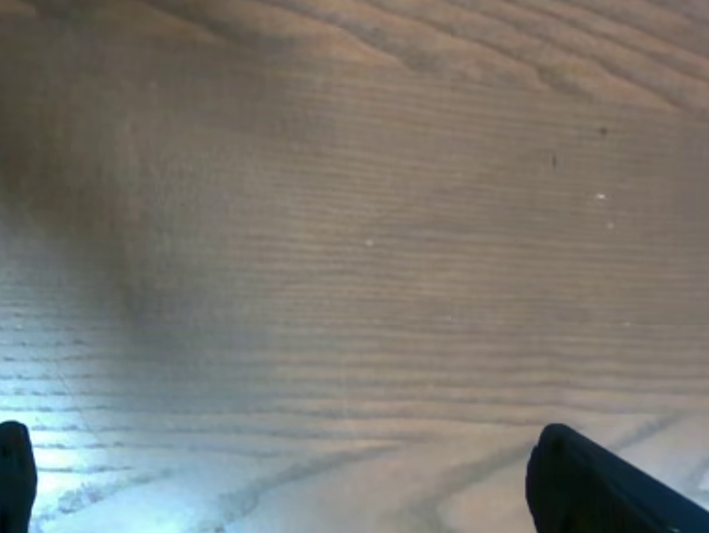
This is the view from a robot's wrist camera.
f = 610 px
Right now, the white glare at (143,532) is 190 mm from the gripper tips.
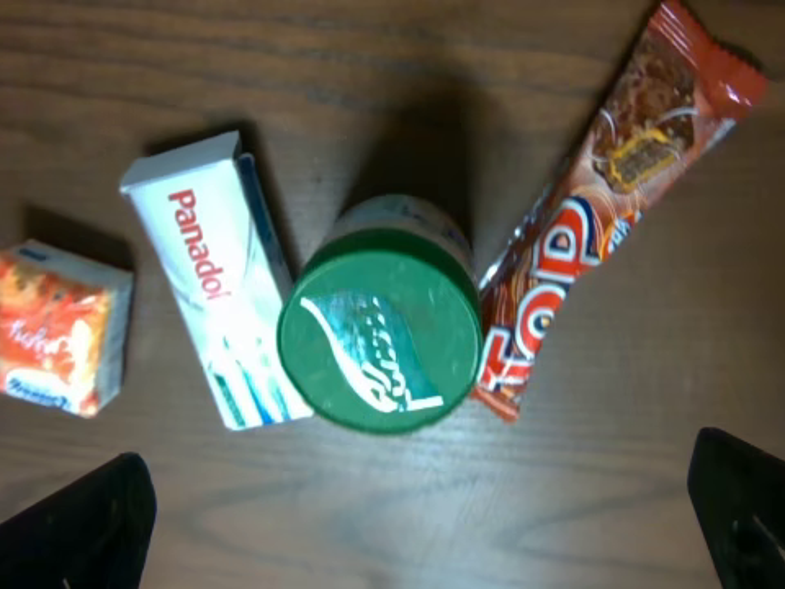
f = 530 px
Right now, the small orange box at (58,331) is 207 mm from the gripper tips.
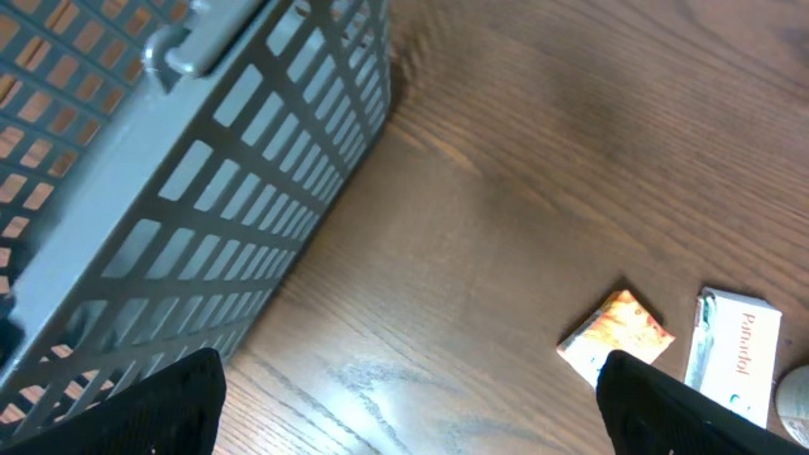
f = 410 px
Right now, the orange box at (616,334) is 288 mm from the gripper tips.
